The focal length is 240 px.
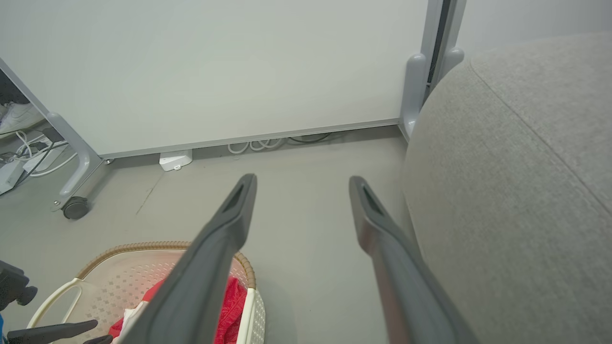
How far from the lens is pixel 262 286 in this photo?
0.445m

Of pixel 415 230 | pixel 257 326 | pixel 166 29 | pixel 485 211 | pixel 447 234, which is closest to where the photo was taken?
pixel 485 211

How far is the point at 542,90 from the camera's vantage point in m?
0.181

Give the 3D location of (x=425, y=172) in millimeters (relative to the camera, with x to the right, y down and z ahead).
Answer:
(156, 3, 297)

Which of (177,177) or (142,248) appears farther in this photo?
(177,177)

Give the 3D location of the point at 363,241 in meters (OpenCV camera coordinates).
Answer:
(0.022, 0.026, 0.086)

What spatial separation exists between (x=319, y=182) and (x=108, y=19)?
575 mm

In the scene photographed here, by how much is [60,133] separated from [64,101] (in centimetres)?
11.6

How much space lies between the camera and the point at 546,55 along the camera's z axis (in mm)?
208

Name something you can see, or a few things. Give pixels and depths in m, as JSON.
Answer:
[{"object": "white partition panel", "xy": [215, 71], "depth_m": 0.534}, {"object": "white power box", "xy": [176, 160], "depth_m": 0.730}, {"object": "basket", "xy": [158, 247], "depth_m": 0.367}, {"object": "seat", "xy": [516, 167], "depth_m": 0.166}, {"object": "caster", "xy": [75, 208], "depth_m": 0.635}]

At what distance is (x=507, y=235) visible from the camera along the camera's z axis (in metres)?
0.160

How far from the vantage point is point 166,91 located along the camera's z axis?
568mm

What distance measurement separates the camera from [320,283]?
1.430 ft

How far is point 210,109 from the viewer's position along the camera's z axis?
605 millimetres

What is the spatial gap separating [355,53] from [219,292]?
542 mm

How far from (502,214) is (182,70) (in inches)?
24.37

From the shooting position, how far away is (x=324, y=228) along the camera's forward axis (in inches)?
20.24

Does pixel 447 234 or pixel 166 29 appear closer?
pixel 447 234
